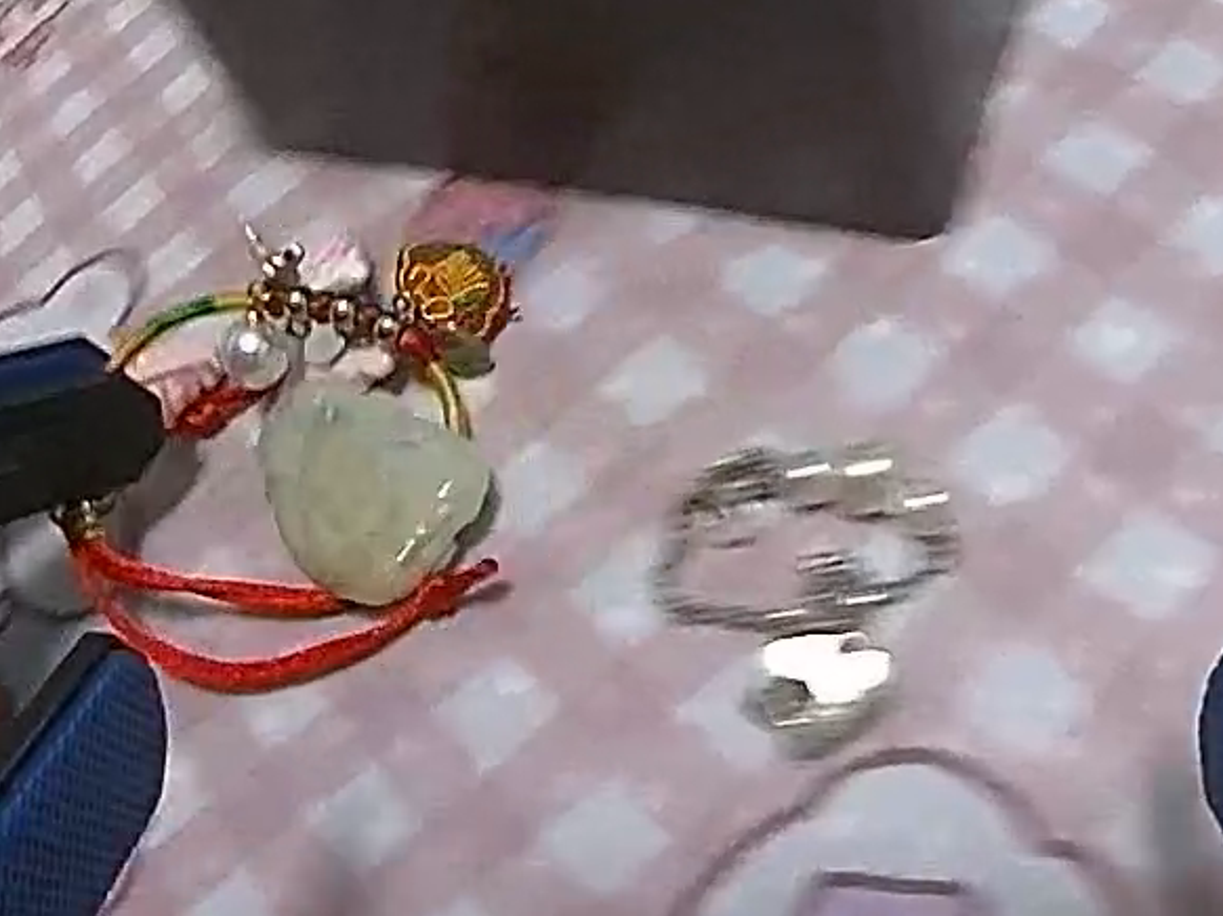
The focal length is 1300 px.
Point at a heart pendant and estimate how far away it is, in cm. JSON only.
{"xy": [816, 683], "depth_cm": 15.5}
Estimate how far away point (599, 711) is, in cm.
16.0
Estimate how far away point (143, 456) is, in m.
0.187
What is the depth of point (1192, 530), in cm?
15.2
